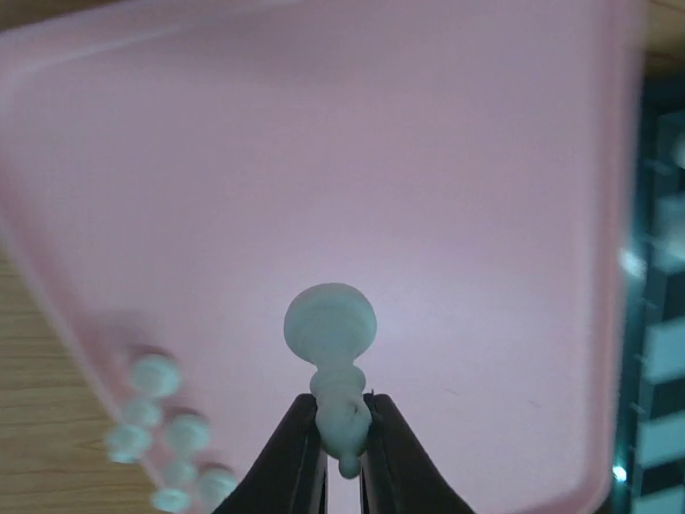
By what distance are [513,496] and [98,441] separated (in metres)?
0.227

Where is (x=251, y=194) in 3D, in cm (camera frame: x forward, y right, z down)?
(16.6, -3.3, -2.3)

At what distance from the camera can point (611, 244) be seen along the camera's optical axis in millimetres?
186

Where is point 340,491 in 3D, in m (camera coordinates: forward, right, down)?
(0.239, -0.001, 0.125)

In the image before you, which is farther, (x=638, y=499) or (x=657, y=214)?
(x=638, y=499)

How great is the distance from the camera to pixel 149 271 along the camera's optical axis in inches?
6.77

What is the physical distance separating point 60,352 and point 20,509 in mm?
97

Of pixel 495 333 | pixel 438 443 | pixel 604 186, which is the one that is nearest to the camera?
pixel 604 186

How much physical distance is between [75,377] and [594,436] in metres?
0.262

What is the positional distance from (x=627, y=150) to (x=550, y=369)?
0.363 ft

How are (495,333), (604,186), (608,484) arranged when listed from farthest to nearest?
(608,484)
(495,333)
(604,186)

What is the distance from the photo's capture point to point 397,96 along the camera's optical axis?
0.159 meters

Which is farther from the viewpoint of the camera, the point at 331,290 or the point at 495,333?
the point at 495,333

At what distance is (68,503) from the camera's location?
0.217 meters

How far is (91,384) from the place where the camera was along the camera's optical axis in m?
0.192

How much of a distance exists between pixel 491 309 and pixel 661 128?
0.095 metres

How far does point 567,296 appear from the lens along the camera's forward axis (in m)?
0.205

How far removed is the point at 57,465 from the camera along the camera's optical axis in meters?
0.207

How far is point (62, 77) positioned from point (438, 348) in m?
0.179

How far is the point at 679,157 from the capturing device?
0.557 feet

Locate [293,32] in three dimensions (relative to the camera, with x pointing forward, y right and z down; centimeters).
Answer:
(14.6, -1.6, -7.3)

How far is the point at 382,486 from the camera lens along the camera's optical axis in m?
0.061

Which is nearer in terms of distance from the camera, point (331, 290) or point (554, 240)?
point (331, 290)
